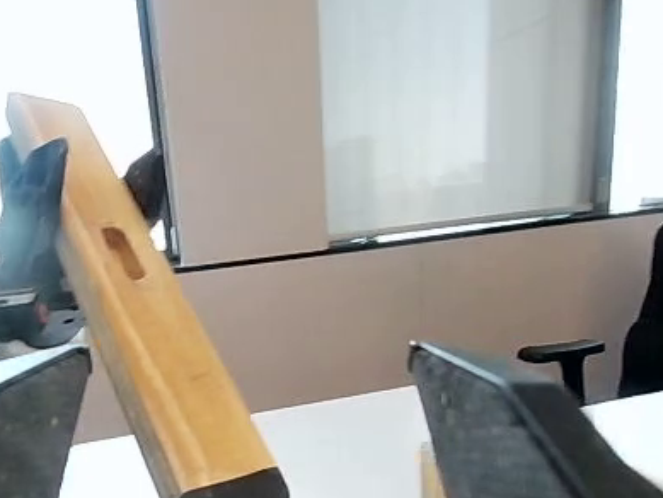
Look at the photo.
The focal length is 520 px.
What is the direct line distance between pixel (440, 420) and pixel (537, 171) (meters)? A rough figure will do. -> 1.99
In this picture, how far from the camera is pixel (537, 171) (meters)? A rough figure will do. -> 1.94
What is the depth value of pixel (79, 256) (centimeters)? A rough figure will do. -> 22
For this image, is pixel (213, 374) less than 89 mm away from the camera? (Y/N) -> N
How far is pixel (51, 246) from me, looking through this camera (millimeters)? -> 239
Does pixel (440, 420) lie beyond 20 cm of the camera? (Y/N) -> N
